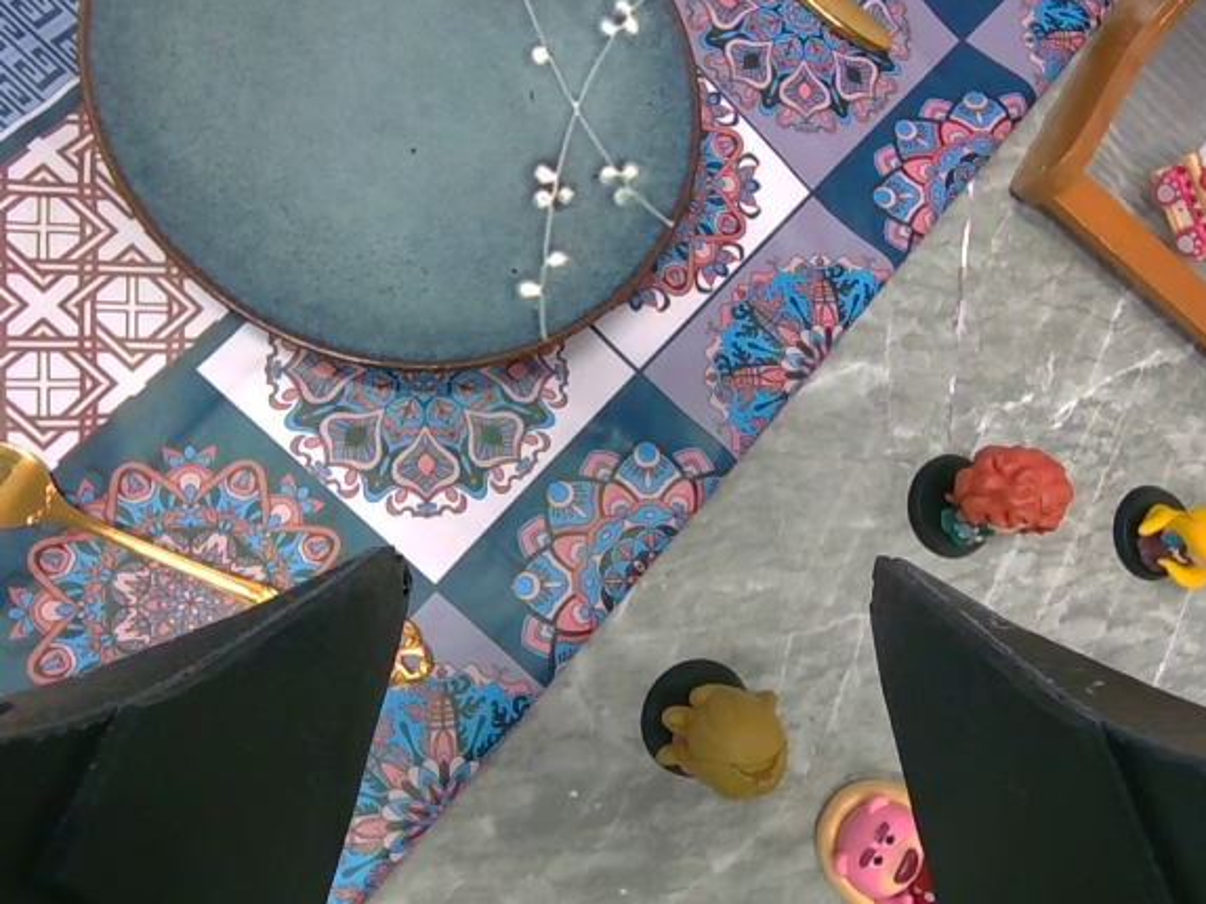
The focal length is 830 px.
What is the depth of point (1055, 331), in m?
0.398
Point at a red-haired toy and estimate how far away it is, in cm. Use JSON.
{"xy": [1005, 490], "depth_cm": 32.6}
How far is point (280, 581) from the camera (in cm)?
29.4
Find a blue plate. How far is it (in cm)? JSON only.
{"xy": [339, 137], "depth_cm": 30.1}
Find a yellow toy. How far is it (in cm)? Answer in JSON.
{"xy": [1165, 541], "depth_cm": 38.1}
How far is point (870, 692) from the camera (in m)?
0.358
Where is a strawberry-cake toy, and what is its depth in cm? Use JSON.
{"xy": [870, 856], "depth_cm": 31.6}
